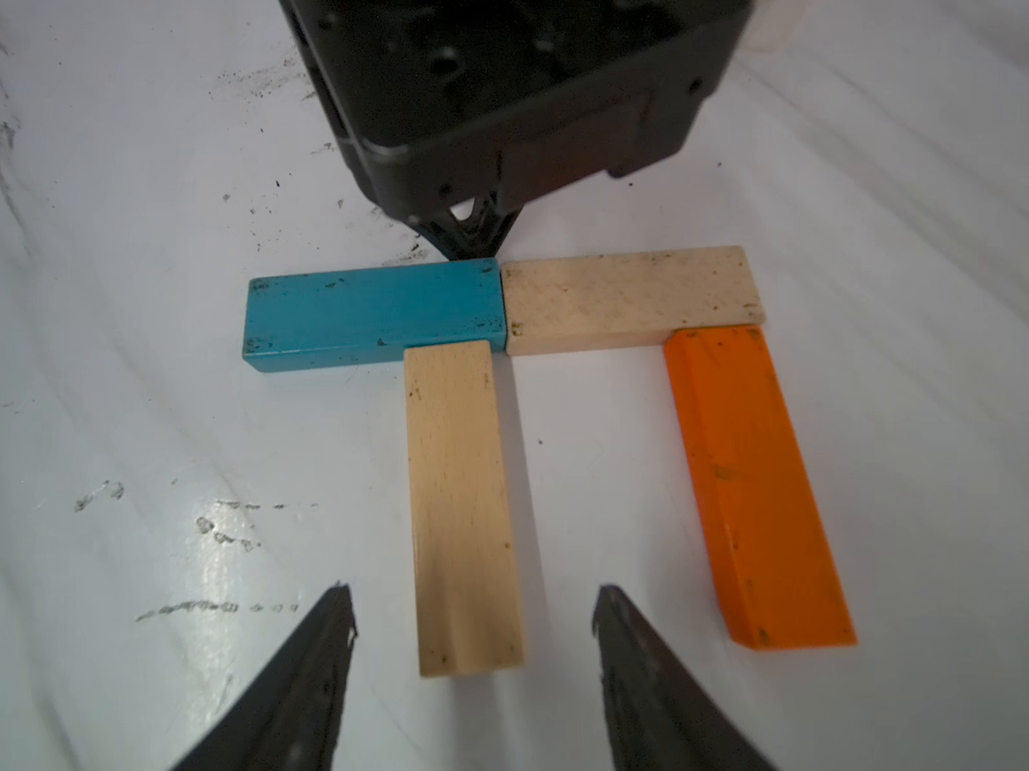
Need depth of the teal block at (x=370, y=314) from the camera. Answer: 14.8 centimeters
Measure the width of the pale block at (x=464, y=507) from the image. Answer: 2.9 centimeters
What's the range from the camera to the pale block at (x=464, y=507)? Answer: 12.8 centimeters
